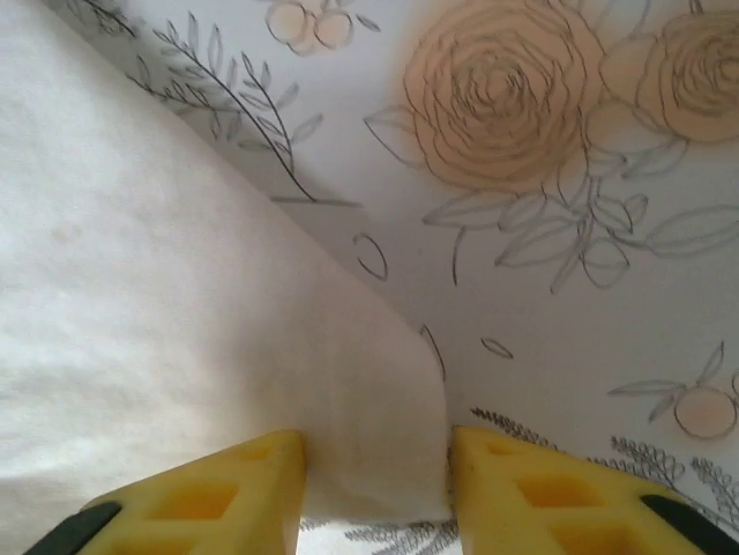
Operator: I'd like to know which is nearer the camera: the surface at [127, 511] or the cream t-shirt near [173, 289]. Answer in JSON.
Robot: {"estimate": "surface at [127, 511]"}
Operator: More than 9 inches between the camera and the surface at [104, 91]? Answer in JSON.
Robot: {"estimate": false}
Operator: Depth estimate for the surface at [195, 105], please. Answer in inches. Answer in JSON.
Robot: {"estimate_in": 3.9}
